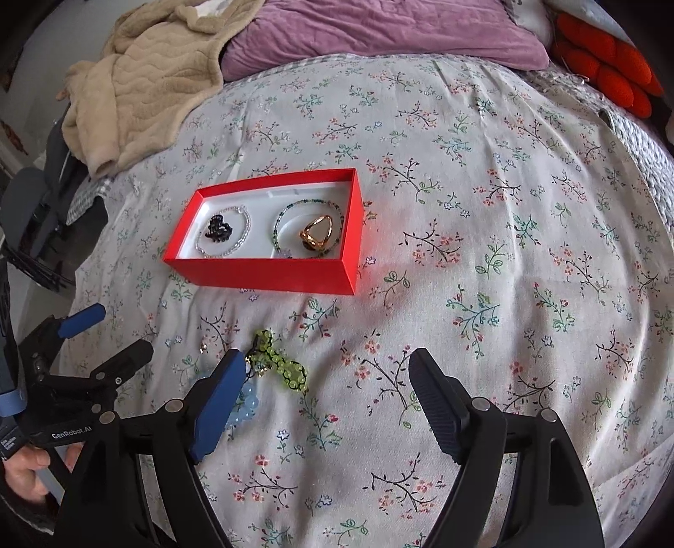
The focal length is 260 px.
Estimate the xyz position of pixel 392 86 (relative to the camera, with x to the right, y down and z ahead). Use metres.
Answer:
(0.094, -0.296, 0.296)

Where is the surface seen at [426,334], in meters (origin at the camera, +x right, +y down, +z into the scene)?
(0.074, 0.038, 0.184)

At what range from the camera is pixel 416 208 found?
0.237 metres

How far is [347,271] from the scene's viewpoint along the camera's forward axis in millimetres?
187

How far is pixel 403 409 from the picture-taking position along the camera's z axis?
0.546 ft

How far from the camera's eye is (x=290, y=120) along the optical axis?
333 mm

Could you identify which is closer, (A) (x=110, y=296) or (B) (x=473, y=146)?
(B) (x=473, y=146)

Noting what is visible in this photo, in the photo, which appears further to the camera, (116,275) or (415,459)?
(116,275)

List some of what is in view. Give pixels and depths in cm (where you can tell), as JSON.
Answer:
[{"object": "gold ring", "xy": [307, 237]}, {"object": "beige blanket", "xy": [147, 84]}, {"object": "lime-green bead bracelet", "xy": [286, 366]}, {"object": "red box", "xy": [269, 274], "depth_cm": 20.8}, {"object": "pale blue bead bracelet", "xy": [247, 406]}]

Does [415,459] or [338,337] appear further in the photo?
[338,337]

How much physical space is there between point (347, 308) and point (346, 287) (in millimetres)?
19

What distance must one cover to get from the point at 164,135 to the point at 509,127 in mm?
629

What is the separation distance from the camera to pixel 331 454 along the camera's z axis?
16.2 centimetres

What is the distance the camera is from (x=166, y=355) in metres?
0.236

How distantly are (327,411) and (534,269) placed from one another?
0.214 meters

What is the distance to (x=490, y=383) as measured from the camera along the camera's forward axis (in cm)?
15.6

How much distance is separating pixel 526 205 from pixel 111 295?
579 mm

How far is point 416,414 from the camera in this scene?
16.2 centimetres
